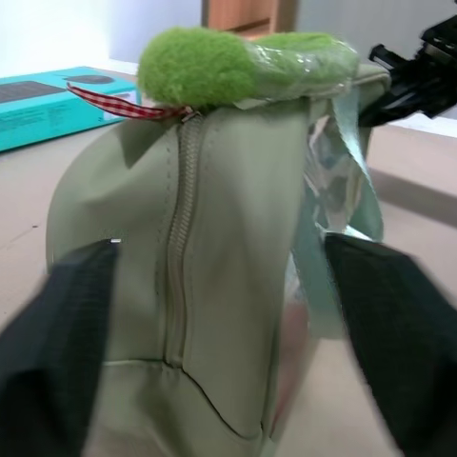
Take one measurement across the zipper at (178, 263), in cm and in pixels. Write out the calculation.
True span ≈ 8.4 cm
Edges: (170, 362), (192, 113)
Span in the image = √((192 − 170)² + (362 − 113)²) = 250 px
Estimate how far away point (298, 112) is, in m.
0.124
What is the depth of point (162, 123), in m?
0.124
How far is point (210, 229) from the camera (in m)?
0.112
